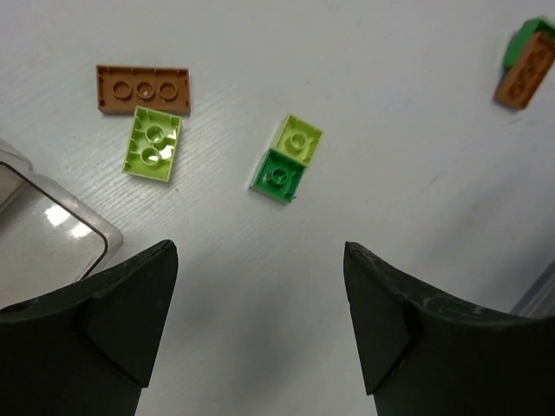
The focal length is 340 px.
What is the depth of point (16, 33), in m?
0.24
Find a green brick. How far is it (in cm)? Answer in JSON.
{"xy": [154, 133], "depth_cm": 24.3}
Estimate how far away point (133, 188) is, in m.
0.25
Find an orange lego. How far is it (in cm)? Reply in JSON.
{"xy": [126, 87], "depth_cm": 24.7}
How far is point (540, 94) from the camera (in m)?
0.35
